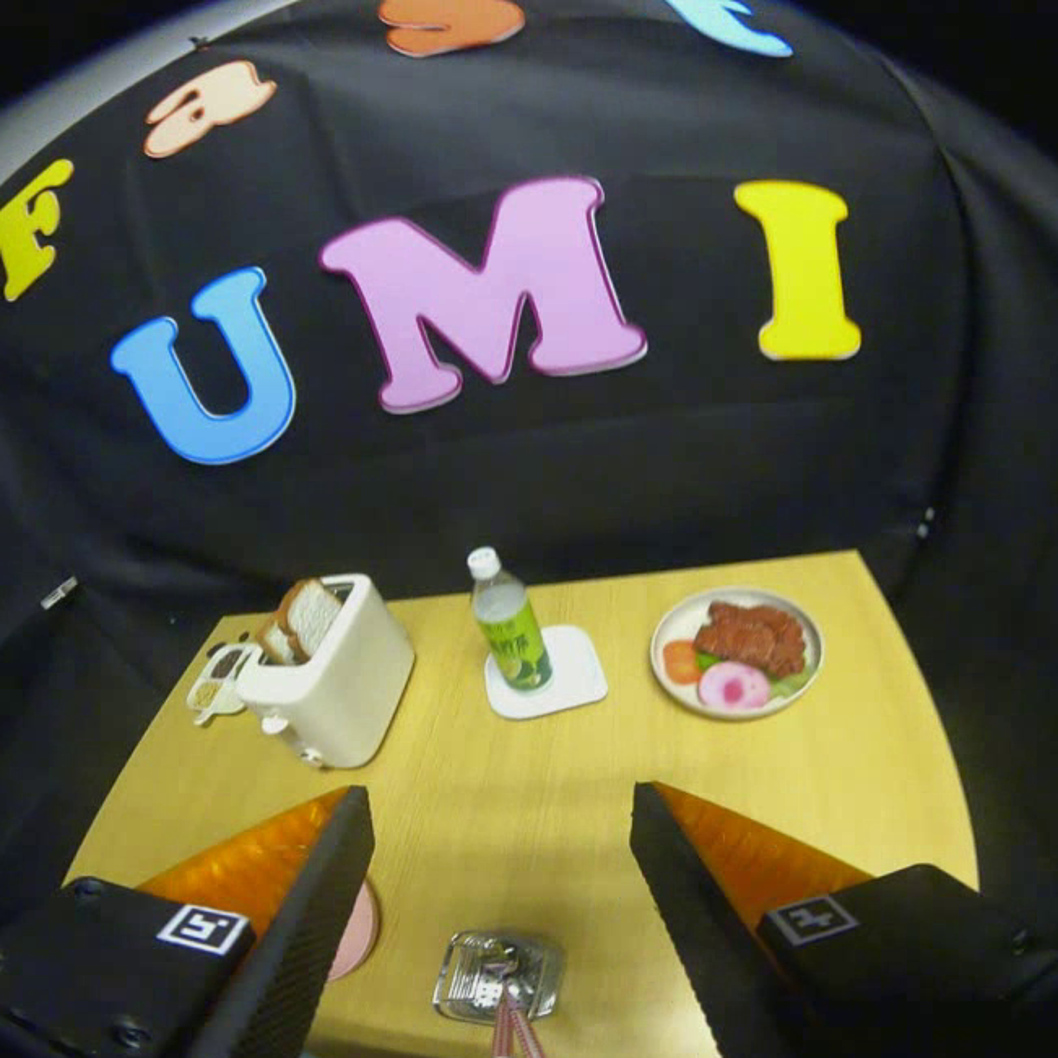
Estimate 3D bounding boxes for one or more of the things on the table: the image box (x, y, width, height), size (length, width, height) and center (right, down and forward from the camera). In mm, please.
1. plate of food: [650, 587, 172, 133]; [198, 194, 38]; [238, 138, 567] mm

